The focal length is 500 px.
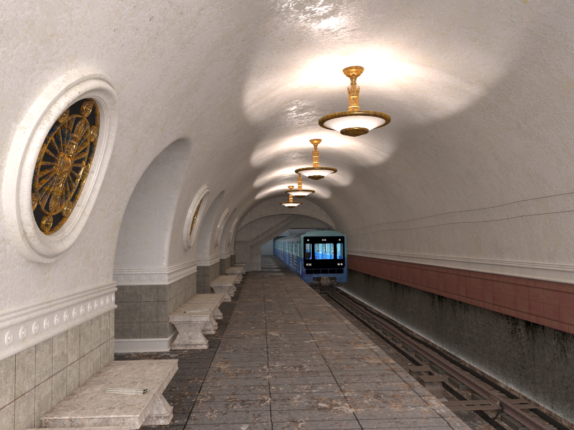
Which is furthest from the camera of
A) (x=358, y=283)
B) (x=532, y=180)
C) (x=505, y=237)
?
(x=358, y=283)

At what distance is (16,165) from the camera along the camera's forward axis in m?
2.50

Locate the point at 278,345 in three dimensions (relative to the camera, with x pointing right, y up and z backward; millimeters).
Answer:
(-134, -2003, -7639)

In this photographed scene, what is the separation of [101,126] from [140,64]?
0.54m

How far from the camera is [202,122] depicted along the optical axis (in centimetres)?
607

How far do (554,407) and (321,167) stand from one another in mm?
6420

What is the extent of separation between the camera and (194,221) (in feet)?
30.8

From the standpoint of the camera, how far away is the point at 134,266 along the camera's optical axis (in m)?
7.36

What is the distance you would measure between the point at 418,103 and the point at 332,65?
1898 mm

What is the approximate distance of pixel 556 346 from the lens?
7248 millimetres

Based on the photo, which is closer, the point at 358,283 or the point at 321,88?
the point at 321,88

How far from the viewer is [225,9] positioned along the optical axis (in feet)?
13.1

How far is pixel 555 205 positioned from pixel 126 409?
20.1ft

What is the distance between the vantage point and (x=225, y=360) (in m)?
6.66

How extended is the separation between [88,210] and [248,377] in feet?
10.4

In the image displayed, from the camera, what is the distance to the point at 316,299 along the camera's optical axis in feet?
44.6

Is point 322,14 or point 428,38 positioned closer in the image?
point 322,14

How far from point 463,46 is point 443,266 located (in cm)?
656

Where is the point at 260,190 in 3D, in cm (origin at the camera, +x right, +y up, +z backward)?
(-105, 96, -1964)

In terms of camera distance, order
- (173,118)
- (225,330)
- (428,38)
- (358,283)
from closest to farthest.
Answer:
(173,118) < (428,38) < (225,330) < (358,283)

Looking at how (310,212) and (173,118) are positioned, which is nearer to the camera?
(173,118)

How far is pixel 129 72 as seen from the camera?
3.49 metres

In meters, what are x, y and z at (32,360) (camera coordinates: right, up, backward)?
(-1.54, -0.88, -3.01)
